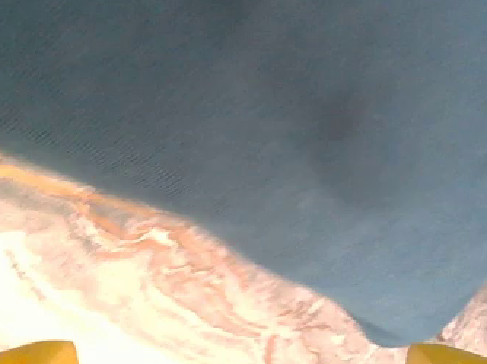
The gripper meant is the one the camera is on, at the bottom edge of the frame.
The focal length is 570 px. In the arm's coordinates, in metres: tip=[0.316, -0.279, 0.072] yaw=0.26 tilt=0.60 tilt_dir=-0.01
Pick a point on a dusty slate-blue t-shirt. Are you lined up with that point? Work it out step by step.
Dusty slate-blue t-shirt: at (344, 28)
Spot straight below the gripper: (98, 186)
Offset right in the image ≈ 0.066 m
Offset up in the image ≈ 0.025 m
Image right, in the arm's axes = (cos(yaw), sin(yaw)) = (cos(0.26), sin(0.26)) = (0.966, 0.257)
Image up, in the arm's axes = (-sin(yaw), cos(yaw)) = (-0.257, 0.966)
Move = offset right · image right + offset up · image up = 0.066 · (0.966, 0.257) + 0.025 · (-0.257, 0.966) = (0.057, 0.041) m
Target = tip + move = (0.316, -0.279) + (0.057, 0.041) = (0.373, -0.238) m
Length of the move = √(0.057² + 0.041²) = 0.070 m
Lined up (within 0.02 m)? 0.070 ≥ 0.02, so no
